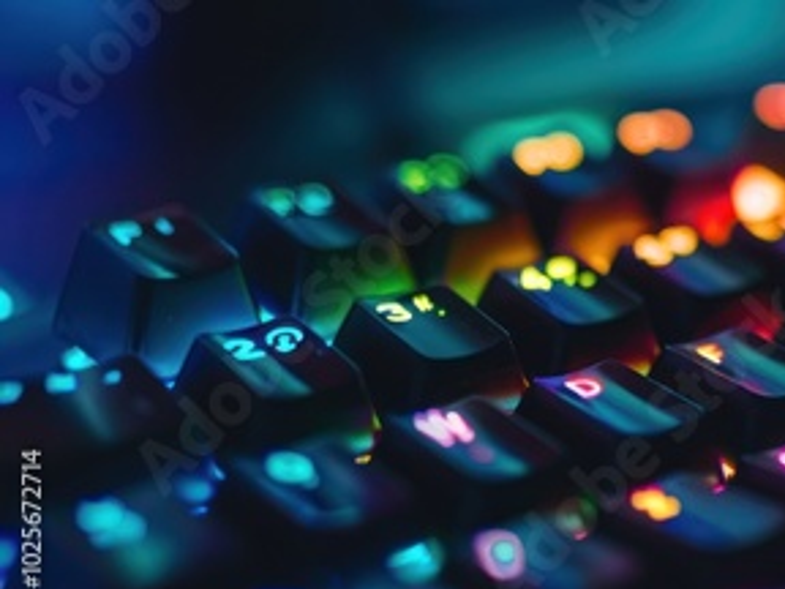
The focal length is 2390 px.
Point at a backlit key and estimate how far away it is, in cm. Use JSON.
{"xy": [429, 350], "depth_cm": 22.4}
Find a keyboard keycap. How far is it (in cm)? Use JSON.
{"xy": [151, 290], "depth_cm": 22.4}
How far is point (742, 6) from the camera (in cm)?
29.9
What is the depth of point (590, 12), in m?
0.282
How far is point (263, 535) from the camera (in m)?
0.200
